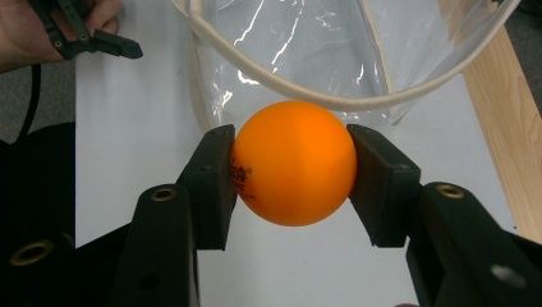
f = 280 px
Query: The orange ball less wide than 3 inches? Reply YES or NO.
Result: YES
